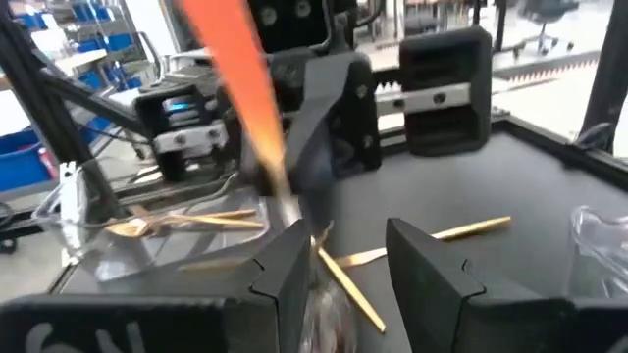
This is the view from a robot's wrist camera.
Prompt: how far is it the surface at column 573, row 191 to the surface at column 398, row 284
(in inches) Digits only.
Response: 17.7

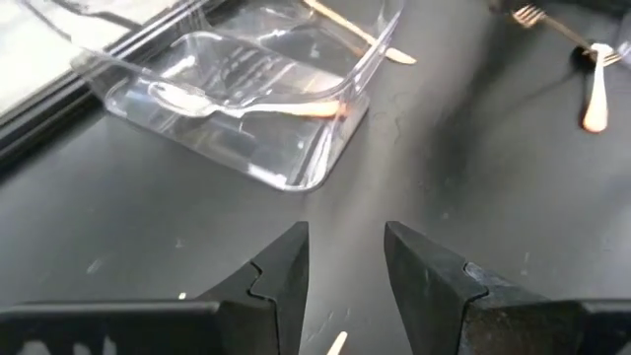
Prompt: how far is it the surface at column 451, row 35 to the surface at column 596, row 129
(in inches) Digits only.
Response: 7.3

